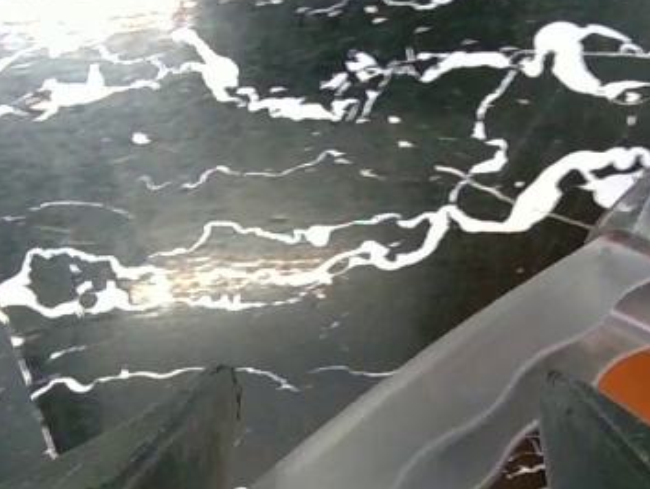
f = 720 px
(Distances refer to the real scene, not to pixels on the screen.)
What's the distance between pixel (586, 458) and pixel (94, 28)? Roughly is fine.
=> 17 cm.
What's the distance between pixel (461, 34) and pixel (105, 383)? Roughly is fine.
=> 16 cm.
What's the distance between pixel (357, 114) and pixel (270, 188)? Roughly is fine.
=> 3 cm.
